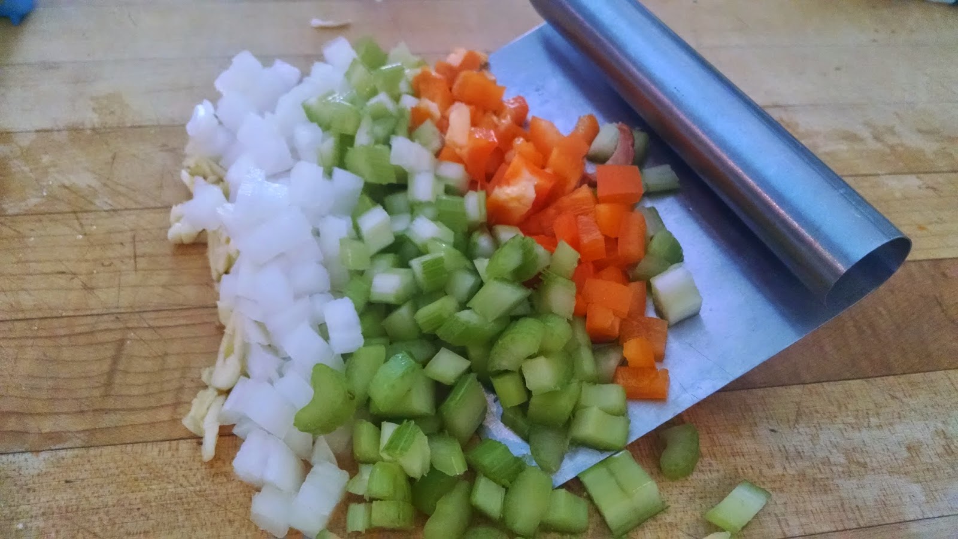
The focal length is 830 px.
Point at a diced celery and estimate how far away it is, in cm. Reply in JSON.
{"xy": [326, 402], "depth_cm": 23.3}
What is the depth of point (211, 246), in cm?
27.9
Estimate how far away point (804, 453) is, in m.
0.245
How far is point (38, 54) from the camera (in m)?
0.326
